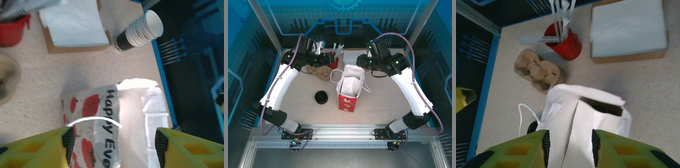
How should I move, left or right, to get my gripper in line with the bag at 94,108?
Left.

Say the depth of the bag at 94,108.
0.233 metres.

